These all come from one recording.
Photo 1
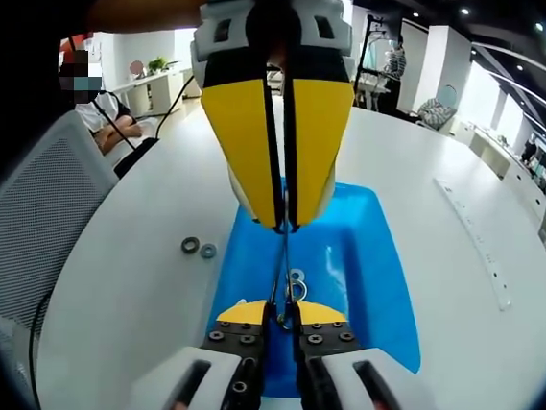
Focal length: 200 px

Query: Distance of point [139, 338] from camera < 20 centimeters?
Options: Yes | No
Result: Yes
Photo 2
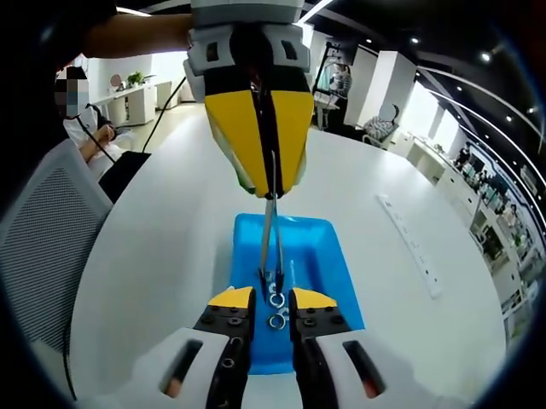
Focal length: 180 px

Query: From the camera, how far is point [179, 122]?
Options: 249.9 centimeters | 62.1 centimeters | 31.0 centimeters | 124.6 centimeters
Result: 249.9 centimeters
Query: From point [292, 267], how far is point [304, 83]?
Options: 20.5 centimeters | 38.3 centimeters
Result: 20.5 centimeters
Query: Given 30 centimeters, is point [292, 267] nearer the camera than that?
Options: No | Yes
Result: Yes
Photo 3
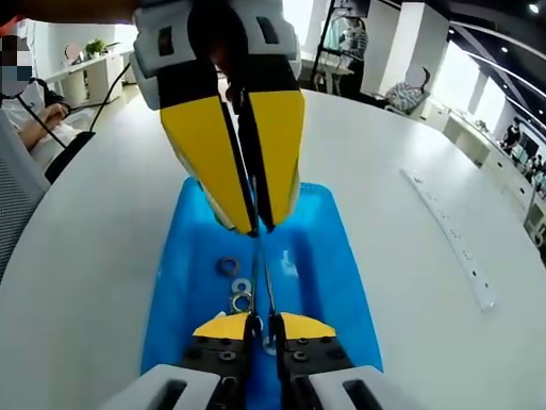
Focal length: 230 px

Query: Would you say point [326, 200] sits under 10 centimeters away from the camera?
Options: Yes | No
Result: No
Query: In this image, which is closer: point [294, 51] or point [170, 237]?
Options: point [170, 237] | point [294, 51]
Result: point [294, 51]
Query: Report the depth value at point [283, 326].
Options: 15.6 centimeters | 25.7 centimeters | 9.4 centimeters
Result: 9.4 centimeters
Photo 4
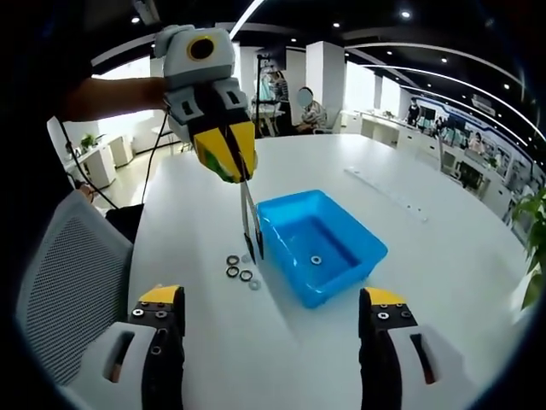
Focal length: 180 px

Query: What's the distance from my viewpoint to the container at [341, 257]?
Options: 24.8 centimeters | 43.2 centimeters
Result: 24.8 centimeters
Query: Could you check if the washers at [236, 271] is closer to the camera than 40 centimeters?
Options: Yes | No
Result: Yes
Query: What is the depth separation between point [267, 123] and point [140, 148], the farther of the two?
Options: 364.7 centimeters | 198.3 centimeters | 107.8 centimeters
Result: 107.8 centimeters
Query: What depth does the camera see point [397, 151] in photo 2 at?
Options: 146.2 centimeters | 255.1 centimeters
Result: 255.1 centimeters
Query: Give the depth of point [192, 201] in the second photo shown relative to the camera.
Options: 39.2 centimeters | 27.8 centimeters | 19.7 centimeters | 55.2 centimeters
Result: 27.8 centimeters
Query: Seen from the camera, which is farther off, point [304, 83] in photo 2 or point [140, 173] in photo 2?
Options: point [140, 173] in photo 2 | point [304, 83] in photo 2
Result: point [140, 173] in photo 2
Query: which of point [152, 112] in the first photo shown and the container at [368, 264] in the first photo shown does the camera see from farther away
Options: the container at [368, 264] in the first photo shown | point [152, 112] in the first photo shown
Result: point [152, 112] in the first photo shown
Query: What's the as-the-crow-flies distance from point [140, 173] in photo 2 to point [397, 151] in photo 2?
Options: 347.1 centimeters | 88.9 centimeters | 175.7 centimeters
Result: 347.1 centimeters
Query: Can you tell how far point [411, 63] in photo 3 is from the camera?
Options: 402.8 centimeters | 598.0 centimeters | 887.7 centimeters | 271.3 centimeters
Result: 271.3 centimeters
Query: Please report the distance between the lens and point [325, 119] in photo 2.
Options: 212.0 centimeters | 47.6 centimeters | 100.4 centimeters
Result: 212.0 centimeters
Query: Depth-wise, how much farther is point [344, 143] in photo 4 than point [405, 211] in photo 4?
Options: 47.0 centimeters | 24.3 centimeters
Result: 47.0 centimeters
